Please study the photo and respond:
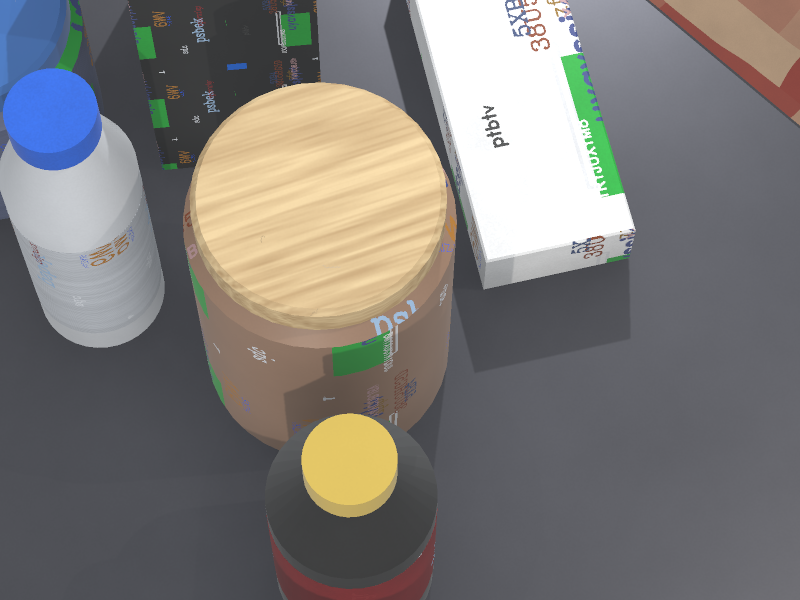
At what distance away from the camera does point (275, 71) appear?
2.804 ft

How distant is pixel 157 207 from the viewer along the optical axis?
3.002 ft

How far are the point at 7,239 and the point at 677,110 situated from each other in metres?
0.262

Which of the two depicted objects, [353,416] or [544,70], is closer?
[353,416]

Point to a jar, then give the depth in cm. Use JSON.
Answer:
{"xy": [321, 260], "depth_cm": 75.6}

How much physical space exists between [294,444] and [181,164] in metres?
0.174

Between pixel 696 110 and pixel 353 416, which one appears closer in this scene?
pixel 353 416

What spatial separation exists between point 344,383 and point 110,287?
0.100m

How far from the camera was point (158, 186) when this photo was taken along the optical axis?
0.918 metres

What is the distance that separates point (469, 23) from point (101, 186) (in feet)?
0.625

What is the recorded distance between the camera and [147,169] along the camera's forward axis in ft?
3.022

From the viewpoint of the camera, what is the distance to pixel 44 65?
0.834 m

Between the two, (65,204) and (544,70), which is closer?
(65,204)

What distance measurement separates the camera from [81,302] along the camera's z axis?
33.53 inches

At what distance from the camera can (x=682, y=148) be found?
925 mm

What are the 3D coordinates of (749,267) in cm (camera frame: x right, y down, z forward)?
(13.2, -1.2, 90.7)

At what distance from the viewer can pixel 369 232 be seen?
2.491ft

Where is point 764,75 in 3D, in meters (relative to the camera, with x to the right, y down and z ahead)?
(0.248, -0.153, 1.633)
